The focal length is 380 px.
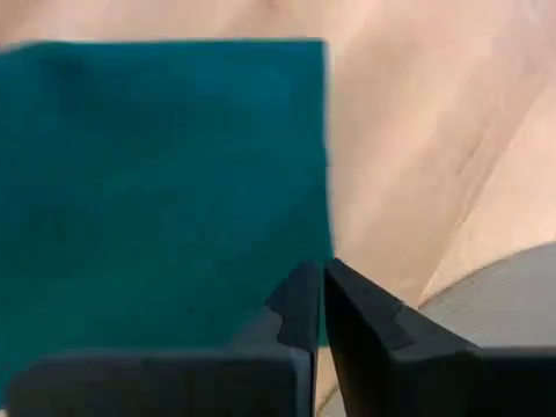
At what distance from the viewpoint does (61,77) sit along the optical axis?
0.453 feet

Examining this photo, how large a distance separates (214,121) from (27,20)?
7.6 cm

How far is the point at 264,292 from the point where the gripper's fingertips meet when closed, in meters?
0.045

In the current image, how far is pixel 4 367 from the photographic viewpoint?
130 millimetres

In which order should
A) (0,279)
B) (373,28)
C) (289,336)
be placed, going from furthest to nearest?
(373,28)
(0,279)
(289,336)

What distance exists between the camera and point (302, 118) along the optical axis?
152 mm

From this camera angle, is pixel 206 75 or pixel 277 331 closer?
pixel 277 331

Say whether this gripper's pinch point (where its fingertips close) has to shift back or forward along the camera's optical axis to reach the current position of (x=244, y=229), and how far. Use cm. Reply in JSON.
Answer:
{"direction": "forward", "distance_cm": 3.8}

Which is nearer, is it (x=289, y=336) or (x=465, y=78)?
(x=289, y=336)

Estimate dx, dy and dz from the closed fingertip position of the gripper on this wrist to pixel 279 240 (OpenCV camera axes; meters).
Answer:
(-0.013, -0.008, 0.040)

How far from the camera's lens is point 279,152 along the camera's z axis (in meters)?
0.150

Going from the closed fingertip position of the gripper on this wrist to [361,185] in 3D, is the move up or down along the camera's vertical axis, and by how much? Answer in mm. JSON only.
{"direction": "up", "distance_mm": 30}

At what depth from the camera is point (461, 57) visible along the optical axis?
16.7cm

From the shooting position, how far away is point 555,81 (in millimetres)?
175

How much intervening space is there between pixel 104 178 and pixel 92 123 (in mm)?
21

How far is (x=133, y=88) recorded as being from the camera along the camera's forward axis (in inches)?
5.60

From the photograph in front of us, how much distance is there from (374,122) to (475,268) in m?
0.079

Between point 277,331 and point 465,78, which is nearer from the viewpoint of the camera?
point 277,331

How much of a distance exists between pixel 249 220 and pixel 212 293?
0.031m

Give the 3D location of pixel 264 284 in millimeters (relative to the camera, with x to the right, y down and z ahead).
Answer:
(-5, 30, 148)

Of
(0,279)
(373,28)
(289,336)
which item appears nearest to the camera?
(289,336)

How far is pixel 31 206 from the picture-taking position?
13.5 cm

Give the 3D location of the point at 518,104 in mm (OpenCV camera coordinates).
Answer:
(113, -49, 171)

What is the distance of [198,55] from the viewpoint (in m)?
0.147

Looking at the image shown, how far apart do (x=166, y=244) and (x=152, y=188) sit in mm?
22

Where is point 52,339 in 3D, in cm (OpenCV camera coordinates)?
(-8.0, 4.6, 13.4)

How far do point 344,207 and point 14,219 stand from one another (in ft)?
0.401
